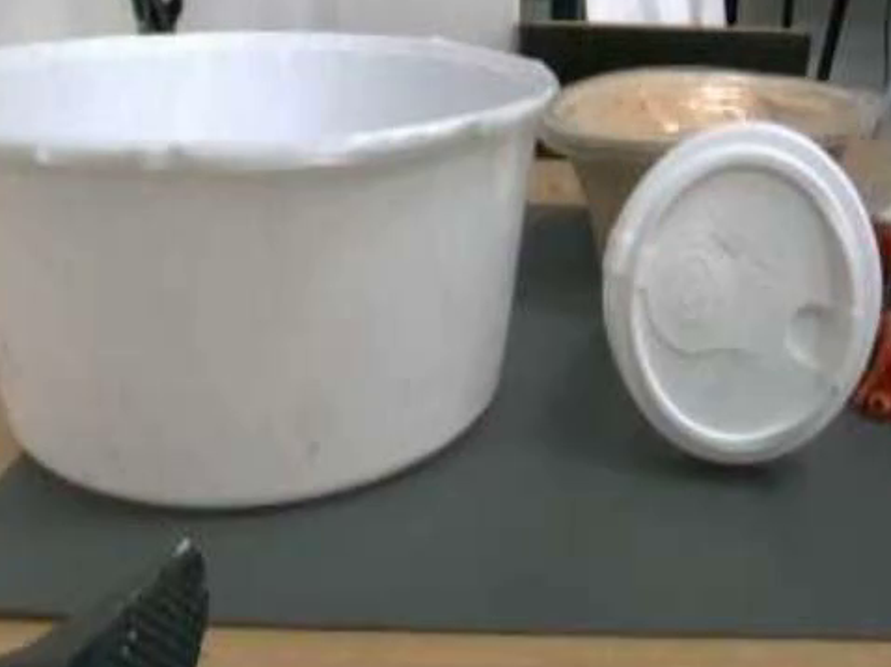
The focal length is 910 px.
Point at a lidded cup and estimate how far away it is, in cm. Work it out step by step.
Location: (739, 293)
Opposite edges: (605, 329), (878, 261)
Span in pixels = √((878 − 605)² + (329 − 261)²) = 281 px
Physical span ≈ 9.2 cm
Distance from the camera = focal length × physical span ÷ span in pixels = 910 × 9.2 ÷ 281 = 29.8 cm
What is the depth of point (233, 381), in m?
0.278
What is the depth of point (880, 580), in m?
0.278
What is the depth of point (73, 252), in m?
0.263
